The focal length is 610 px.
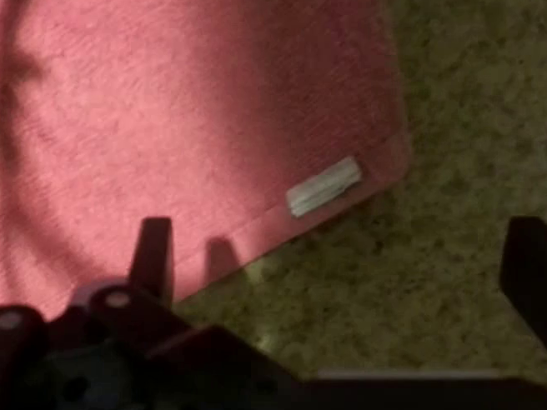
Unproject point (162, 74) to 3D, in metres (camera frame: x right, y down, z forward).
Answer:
(-0.039, -0.046, 0.212)

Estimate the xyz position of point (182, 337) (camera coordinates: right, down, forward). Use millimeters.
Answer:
(-15, 21, 97)

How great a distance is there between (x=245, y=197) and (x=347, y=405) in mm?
141

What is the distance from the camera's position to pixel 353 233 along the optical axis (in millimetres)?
226

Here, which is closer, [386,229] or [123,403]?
[123,403]

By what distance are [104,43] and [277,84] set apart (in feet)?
0.20

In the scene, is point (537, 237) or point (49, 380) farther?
point (537, 237)

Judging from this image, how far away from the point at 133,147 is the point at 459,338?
0.457 ft

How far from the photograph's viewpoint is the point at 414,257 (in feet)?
0.75

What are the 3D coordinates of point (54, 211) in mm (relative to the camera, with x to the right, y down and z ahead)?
(-79, 2, 216)

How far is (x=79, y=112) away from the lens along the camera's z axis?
0.701 feet

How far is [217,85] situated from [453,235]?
4.01 inches

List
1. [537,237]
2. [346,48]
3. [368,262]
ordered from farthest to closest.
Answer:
[368,262]
[346,48]
[537,237]

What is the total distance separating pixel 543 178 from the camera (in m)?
0.23

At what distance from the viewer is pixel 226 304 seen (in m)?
0.23

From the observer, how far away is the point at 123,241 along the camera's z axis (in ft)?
0.72

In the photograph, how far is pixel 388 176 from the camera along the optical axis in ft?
0.70

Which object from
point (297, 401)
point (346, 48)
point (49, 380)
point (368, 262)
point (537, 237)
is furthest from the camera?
point (368, 262)

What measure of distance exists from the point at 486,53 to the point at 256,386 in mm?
177

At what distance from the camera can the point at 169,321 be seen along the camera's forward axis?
10.8 cm

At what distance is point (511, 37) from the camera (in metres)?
0.22

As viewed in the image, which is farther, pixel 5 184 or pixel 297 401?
pixel 5 184

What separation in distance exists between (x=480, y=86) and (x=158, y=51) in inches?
4.56
